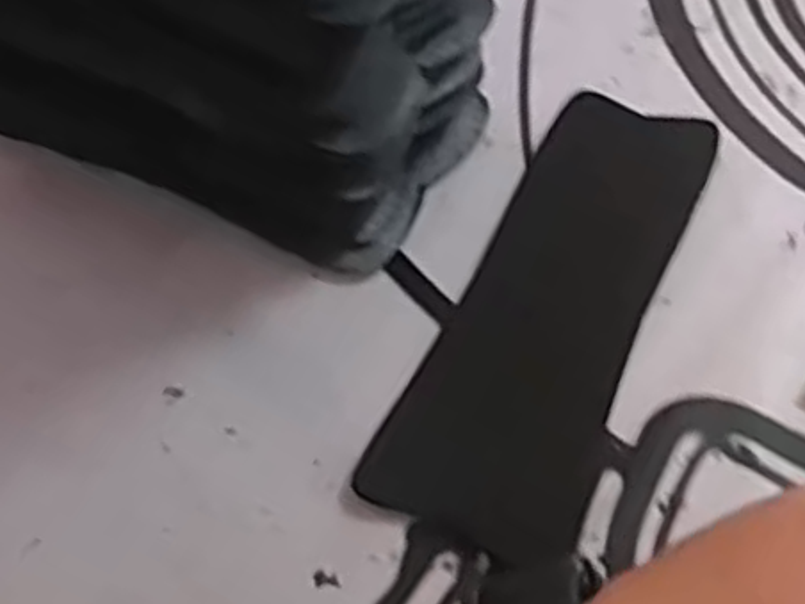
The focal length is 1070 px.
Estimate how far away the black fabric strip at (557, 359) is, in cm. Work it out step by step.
Opposite edges: (673, 117), (458, 550)
True size ≈ 17.8 cm
Apparent size = sqrt((673 - 458)^2 + (550 - 117)^2) = 483 px
Depth = focal length * true size / apparent size = 1070 * 17.8 / 483 = 39.4 cm
